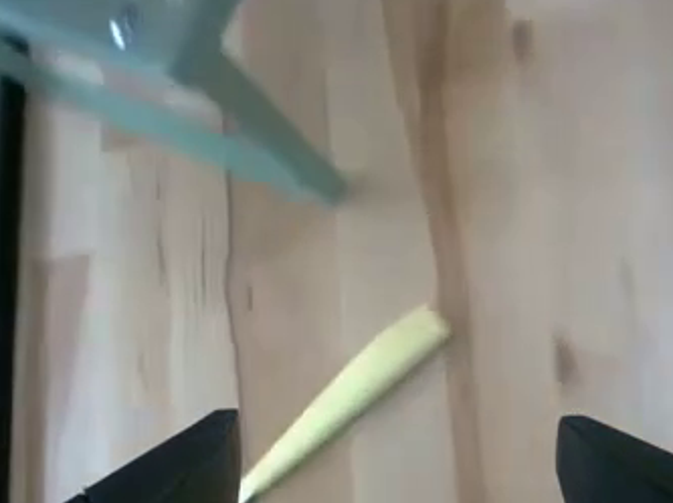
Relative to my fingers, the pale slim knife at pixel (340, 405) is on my left.
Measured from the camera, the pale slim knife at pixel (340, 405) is 277 millimetres away.
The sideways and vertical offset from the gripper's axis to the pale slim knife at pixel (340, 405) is 11 millimetres left and 71 millimetres down.
